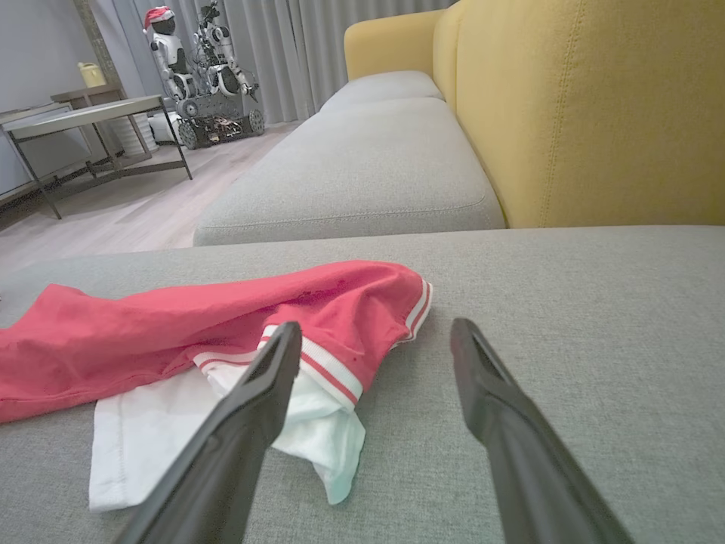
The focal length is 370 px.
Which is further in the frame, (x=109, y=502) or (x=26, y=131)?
(x=26, y=131)

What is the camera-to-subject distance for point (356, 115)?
121.8 cm

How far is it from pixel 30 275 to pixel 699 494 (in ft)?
2.315

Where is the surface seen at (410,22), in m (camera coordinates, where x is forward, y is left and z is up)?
(2.511, -0.312, 1.616)

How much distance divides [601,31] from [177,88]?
12.014ft

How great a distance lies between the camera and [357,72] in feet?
9.030

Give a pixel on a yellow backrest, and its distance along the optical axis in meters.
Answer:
(604,106), 0.454 meters

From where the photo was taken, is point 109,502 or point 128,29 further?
point 128,29

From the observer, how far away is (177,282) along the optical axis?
1.309 feet

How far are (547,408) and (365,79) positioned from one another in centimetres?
248.1

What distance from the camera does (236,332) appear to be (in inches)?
9.77

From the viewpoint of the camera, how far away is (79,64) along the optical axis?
2665 mm

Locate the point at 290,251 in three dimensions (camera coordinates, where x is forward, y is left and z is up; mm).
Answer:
(440, 84, 23)

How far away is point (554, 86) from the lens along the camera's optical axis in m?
0.476

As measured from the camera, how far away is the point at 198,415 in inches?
9.26

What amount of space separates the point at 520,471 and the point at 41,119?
9.793 feet

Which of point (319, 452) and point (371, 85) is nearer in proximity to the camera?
point (319, 452)

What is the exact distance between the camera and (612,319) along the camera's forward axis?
0.264m
